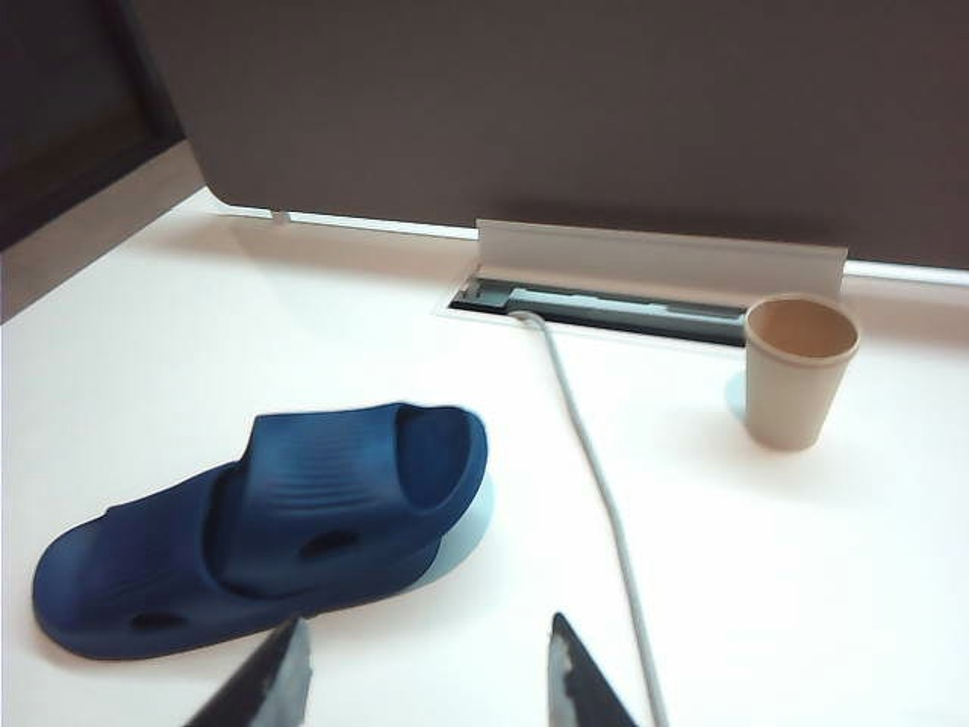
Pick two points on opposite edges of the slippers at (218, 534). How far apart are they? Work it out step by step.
True span ≈ 32.2 cm
Edge pixels: (32, 585), (487, 462)
Span in the image = √((487 - 32)² + (585 - 462)²) = 471 px
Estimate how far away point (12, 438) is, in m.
0.649
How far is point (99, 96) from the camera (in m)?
3.148
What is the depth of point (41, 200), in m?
2.985
